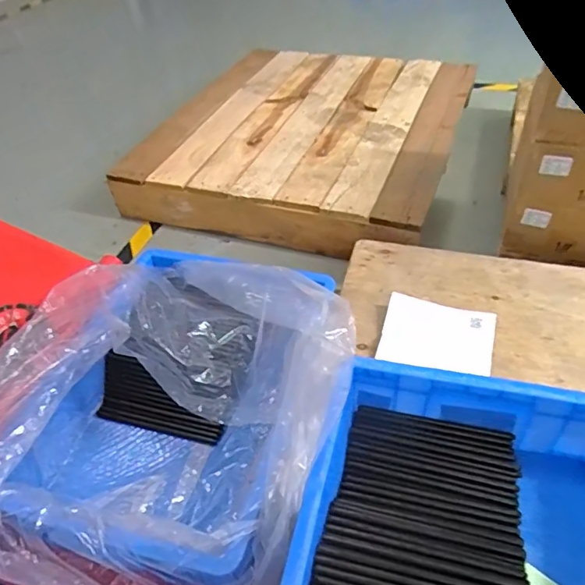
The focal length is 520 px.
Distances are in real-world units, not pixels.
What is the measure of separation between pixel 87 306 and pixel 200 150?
67.1 centimetres

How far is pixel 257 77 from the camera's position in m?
1.549

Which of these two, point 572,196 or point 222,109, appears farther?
point 222,109

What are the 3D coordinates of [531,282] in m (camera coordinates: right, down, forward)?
(0.376, -0.015, 0.812)

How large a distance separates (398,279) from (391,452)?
33.6cm

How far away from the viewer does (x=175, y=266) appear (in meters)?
0.804

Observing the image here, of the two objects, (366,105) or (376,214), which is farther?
(366,105)

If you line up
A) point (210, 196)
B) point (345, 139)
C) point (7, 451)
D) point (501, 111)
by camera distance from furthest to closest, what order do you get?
1. point (501, 111)
2. point (345, 139)
3. point (210, 196)
4. point (7, 451)

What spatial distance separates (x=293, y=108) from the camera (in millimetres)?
1360

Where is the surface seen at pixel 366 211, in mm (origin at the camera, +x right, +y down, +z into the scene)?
(146, -158, 1011)

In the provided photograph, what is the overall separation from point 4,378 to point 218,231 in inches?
25.51

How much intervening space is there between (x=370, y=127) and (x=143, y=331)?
34.62 inches

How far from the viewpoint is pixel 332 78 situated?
4.942 feet

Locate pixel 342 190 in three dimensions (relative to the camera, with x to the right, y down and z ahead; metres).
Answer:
(0.102, -0.209, 1.060)

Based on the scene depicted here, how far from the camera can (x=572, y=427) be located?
555mm

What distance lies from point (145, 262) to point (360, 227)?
1.422 feet

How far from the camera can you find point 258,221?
1.105 metres

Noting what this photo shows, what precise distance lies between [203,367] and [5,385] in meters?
0.223

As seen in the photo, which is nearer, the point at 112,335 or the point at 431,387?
the point at 431,387

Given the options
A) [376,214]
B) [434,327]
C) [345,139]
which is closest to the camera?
[434,327]

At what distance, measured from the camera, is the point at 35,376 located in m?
0.611

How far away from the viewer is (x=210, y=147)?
1.241 m

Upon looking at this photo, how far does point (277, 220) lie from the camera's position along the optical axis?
1077 mm
